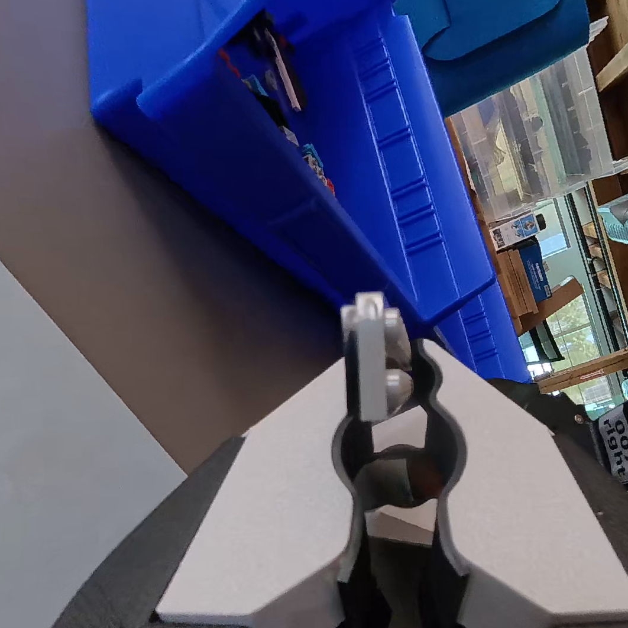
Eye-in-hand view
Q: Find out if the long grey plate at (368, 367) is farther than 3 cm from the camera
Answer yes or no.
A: Yes.
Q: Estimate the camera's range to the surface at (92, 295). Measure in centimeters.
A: About 15.0 cm.
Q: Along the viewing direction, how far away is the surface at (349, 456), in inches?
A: About 3.6 in.
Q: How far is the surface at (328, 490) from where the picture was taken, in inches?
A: About 3.1 in.
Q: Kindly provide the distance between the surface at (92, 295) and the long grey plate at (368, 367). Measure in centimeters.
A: About 10.4 cm.
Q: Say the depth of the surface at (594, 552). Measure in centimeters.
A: About 6.0 cm.
